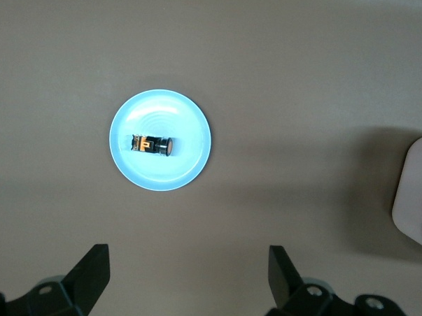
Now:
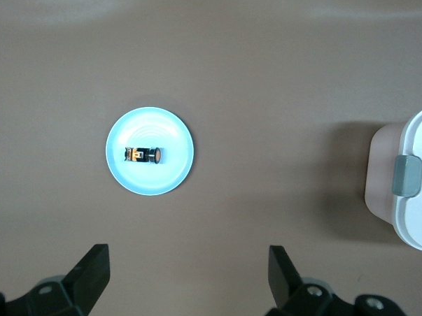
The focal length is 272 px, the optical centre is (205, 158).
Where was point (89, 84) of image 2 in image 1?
[94, 57]
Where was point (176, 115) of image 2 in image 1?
[193, 101]
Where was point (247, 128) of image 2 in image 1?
[272, 123]
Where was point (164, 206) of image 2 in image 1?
[171, 203]
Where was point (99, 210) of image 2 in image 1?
[97, 201]
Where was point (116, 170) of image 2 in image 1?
[120, 159]
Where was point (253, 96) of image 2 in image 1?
[283, 87]
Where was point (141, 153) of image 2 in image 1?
[151, 143]
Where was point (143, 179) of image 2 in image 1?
[150, 171]
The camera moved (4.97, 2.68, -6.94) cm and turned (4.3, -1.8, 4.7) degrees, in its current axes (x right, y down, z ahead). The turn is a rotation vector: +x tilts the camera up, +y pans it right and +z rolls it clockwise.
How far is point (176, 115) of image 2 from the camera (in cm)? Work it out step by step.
Match in image 1: (193, 101)
Lens distortion: small
Without the rotation = (193, 101) rotated by (-4.3, 1.8, -4.7) degrees = (198, 123)
Parallax in x = 198 - 176 = 22 px
Pixels from centre = 198 - 205 = -7 px
Depth = (focal length · move right - pixels from centre · move ahead) / parallax = (272 · 4.97 - (-7) · (-6.94)) / 22 = (1351.84 - 48.58) / 22 = 1303.26 / 22 = 59.2 cm
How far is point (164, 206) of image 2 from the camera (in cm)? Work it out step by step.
Match in image 1: (171, 203)
Lens distortion: small
Without the rotation = (171, 203) rotated by (-4.3, 1.8, -4.7) degrees = (184, 226)
Parallax in x = 184 - 164 = 20 px
Pixels from centre = 184 - 205 = -21 px
Depth = (focal length · move right - pixels from centre · move ahead) / parallax = (272 · 4.97 - (-21) · (-6.94)) / 20 = (1351.84 - 145.74) / 20 = 1206.1 / 20 = 60.3 cm
